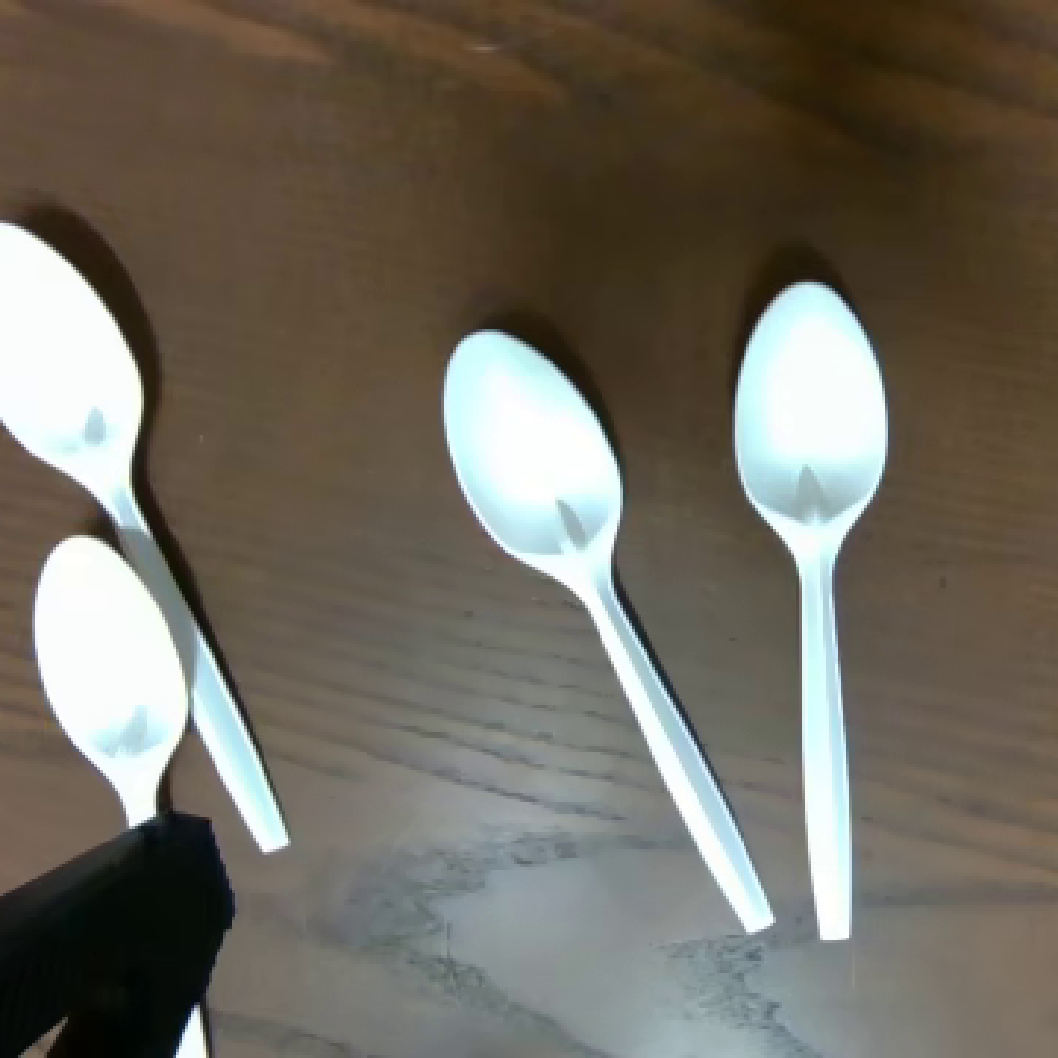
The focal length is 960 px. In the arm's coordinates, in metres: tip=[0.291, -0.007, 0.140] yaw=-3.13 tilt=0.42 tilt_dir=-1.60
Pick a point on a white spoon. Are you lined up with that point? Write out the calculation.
White spoon: pixel (104, 642)
Spot straight below the gripper: (642, 643)
Error right in the picture ≈ -0.135 m
Error up in the picture ≈ 0.001 m
Picture right, in the arm's axes = (cos(yaw), sin(yaw)) = (cos(-3.13), sin(-3.13)) = (-1.000, -0.012)
Picture up, in the arm's axes = (-sin(yaw), cos(yaw)) = (0.012, -1.000)
Move = error right × picture right + error up × picture up = -0.135 × (-1.000, -0.012) + 0.001 × (0.012, -1.000) = (0.135, 0.001) m
Target = tip + move = (0.291, -0.007) + (0.135, 0.001) = (0.426, -0.006) m
Distance to move = √(0.135² + 0.001²) = 0.135 m
Lined up (within 0.02 m)? 0.135 ≥ 0.02, so no
